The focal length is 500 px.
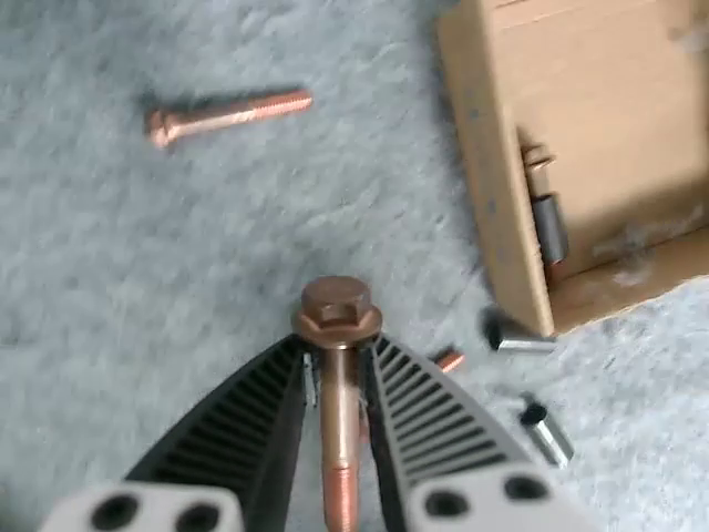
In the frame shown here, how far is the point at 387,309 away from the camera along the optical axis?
0.880 feet

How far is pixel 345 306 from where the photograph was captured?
0.11 m

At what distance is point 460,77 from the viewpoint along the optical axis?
0.793ft

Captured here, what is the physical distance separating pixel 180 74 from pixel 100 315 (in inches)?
4.72

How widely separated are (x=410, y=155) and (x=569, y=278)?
0.374ft

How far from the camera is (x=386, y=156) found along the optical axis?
0.834 feet

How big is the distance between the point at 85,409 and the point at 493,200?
0.23 m

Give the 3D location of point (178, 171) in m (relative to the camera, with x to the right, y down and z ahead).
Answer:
(-0.084, -0.045, 0.238)

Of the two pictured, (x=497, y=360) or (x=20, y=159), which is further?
(x=497, y=360)

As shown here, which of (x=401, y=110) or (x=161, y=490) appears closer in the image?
(x=161, y=490)

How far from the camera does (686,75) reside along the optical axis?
27.3cm

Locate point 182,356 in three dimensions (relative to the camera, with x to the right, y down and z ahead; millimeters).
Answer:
(-87, 46, 253)

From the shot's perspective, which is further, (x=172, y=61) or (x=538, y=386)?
(x=538, y=386)

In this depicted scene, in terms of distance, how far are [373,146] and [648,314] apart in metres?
0.19

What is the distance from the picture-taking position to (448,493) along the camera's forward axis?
2.88 inches

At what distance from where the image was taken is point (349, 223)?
25.6 centimetres

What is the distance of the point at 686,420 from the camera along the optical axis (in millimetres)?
314
